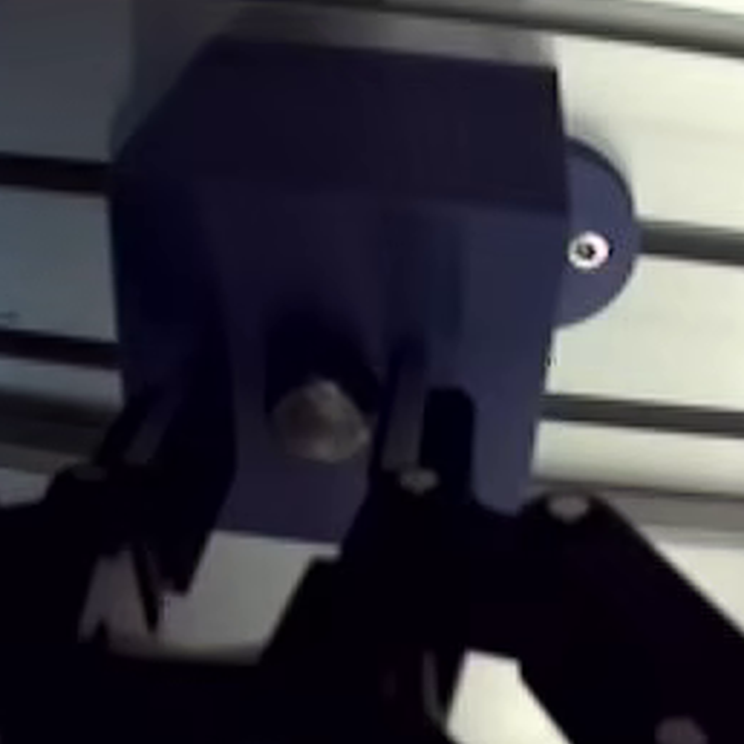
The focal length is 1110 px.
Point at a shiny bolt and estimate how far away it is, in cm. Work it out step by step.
Position in the image: (318, 413)
Edges: (288, 392), (353, 457)
Span in the image = sqrt((353 - 288)**2 + (457 - 392)**2) = 92 px
True span ~ 1.6 cm
Depth = focal length * true span / span in the image = 1110 * 1.6 / 92 = 19.3 cm
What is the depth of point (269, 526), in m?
0.198
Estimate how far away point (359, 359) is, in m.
0.181
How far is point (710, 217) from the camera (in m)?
0.246
